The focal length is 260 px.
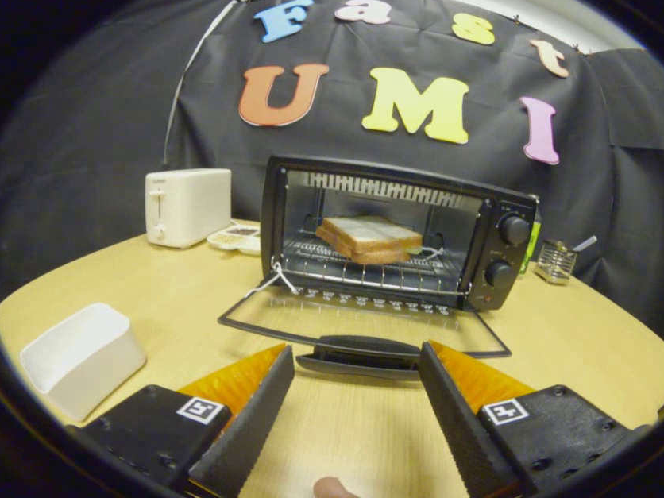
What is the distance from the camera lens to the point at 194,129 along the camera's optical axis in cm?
75.0

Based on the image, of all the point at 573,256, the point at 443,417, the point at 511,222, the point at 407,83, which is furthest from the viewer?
the point at 407,83

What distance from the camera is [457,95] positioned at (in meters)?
0.645

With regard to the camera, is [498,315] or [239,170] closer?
[498,315]

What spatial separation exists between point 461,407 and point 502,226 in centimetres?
25.3

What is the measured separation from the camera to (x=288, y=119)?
74.9cm

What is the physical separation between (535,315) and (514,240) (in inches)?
7.61

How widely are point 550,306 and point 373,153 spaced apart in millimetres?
683

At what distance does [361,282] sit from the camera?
1.007 feet

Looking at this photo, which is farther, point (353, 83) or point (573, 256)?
point (353, 83)

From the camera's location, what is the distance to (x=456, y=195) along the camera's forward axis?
0.262 metres

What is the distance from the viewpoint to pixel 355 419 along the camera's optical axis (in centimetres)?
15.1

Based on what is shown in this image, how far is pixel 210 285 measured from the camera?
13.78 inches

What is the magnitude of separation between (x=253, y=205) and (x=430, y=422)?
2.681ft

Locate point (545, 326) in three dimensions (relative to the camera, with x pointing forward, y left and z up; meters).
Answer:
(0.268, -0.318, -0.138)

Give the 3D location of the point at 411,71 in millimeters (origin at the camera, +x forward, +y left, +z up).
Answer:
(651, -254, 718)

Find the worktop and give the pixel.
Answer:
(180, 291)

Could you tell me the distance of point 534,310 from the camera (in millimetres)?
320

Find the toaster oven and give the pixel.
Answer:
(394, 232)
